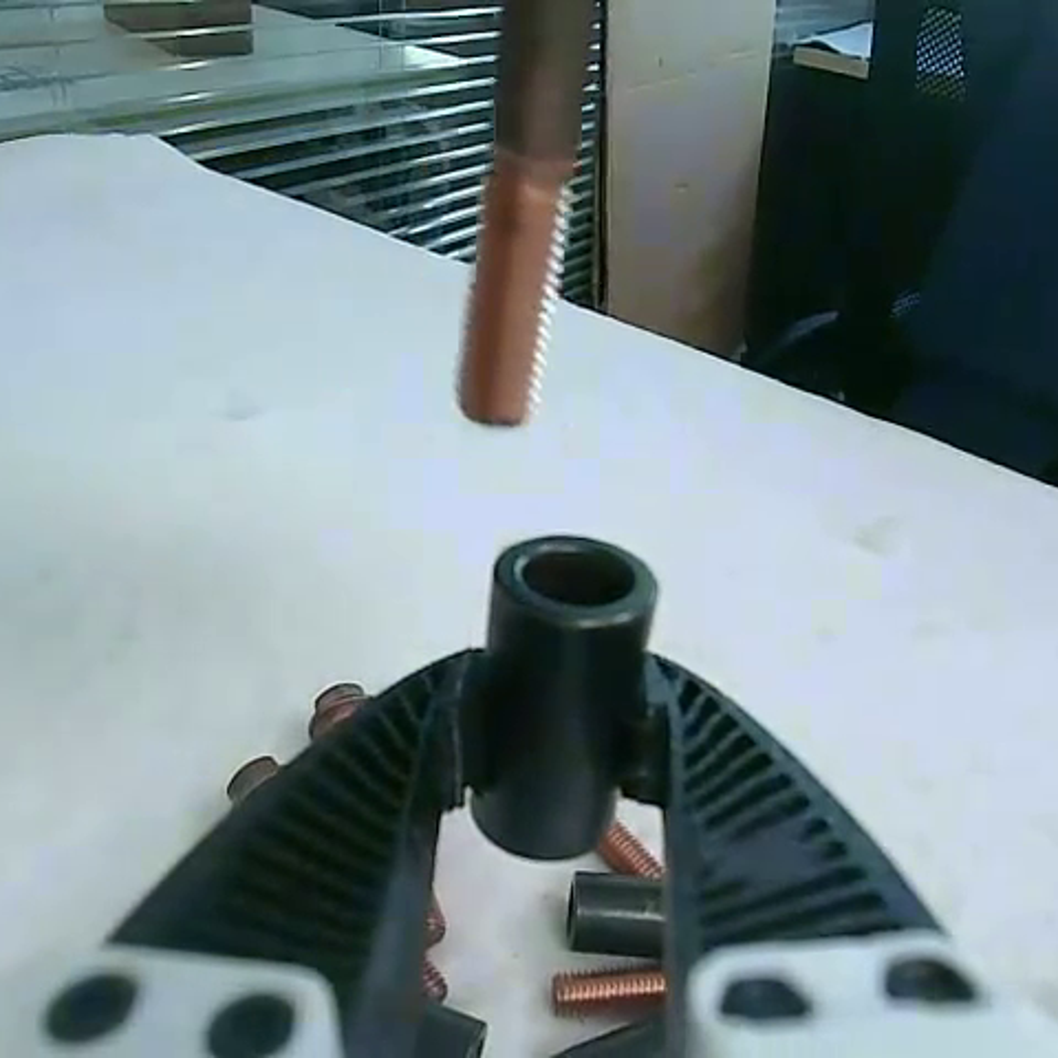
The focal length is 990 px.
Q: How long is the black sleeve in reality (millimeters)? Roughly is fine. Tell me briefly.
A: It's 42 mm long.
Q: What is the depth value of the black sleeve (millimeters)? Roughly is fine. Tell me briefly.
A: 116 mm or so.
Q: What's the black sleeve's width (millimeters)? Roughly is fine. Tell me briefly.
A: 20 mm or so.
